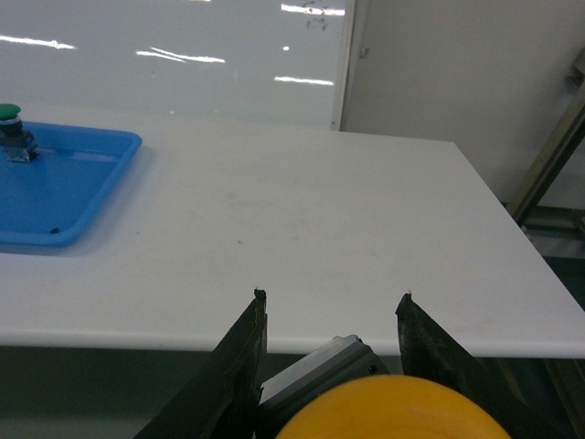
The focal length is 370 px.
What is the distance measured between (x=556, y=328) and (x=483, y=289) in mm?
88

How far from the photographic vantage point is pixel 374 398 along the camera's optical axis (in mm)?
62

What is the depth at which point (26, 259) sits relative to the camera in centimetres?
41.1

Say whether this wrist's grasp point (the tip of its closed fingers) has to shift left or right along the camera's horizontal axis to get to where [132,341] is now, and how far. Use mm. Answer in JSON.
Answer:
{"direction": "left", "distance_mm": 174}

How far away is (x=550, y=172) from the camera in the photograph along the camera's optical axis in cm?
100.9

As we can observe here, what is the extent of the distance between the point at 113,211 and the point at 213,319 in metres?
0.222

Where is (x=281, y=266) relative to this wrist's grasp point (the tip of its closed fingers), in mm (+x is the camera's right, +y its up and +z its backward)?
(-32, -22, -349)

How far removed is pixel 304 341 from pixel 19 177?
0.458 m

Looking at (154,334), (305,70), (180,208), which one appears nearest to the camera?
(154,334)

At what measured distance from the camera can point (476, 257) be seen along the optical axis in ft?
1.684

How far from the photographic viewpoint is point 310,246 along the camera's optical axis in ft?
1.589

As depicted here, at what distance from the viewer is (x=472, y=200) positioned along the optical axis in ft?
2.046

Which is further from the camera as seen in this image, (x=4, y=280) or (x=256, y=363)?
(x=4, y=280)

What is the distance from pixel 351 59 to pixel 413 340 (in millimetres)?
728

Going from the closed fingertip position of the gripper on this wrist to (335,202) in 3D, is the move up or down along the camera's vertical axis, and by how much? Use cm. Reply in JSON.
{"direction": "up", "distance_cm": 6.5}

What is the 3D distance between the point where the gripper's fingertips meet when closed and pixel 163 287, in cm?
34.6

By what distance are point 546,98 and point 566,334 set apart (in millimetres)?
911

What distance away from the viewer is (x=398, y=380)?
0.237ft

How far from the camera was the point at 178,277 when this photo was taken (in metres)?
0.418

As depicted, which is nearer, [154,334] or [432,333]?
[432,333]

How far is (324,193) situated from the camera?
0.580 meters

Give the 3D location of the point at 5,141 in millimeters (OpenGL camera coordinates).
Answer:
(-413, 126, -512)

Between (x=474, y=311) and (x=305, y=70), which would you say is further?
(x=305, y=70)

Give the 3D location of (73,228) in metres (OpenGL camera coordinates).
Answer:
(-0.256, 0.002, -0.412)

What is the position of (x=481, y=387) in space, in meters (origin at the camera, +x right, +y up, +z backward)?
(0.034, -0.029, -0.068)

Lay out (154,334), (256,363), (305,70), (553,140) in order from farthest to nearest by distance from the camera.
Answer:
(553,140) → (305,70) → (154,334) → (256,363)

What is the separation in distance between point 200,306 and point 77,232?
0.540ft
